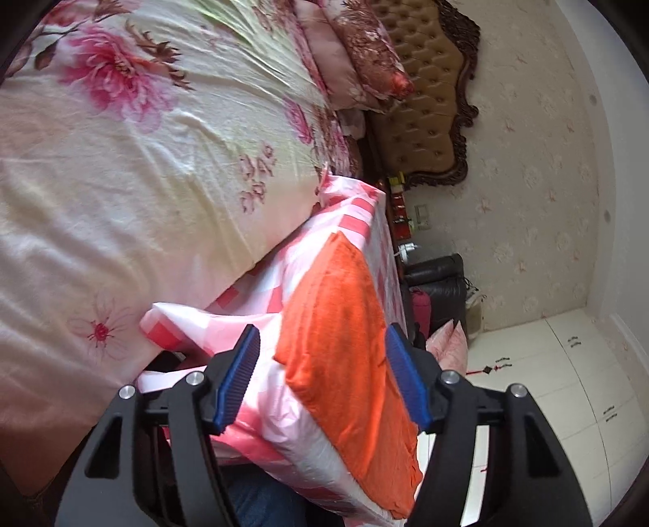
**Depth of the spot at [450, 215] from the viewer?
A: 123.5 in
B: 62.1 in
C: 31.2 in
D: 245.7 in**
B

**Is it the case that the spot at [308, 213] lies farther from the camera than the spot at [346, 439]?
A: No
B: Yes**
B

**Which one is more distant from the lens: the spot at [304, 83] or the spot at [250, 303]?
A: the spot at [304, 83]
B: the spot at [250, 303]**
A

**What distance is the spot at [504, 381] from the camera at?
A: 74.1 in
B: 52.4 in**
B

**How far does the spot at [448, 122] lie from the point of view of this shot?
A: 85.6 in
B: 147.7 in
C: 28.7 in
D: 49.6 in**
D

